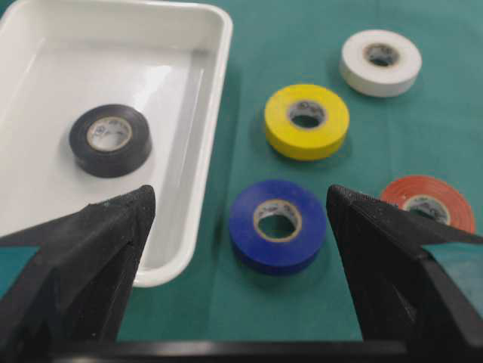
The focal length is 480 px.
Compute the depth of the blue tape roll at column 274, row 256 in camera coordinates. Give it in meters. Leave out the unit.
0.350
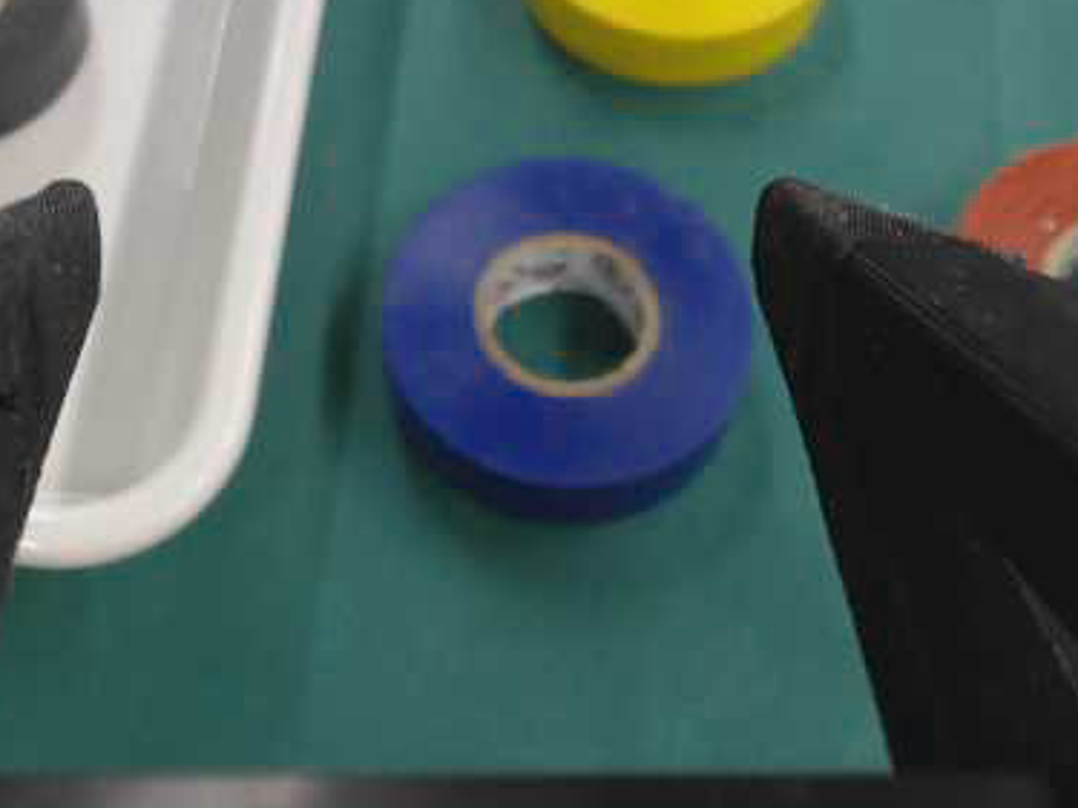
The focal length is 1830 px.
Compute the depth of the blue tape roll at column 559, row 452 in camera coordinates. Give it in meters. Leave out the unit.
0.350
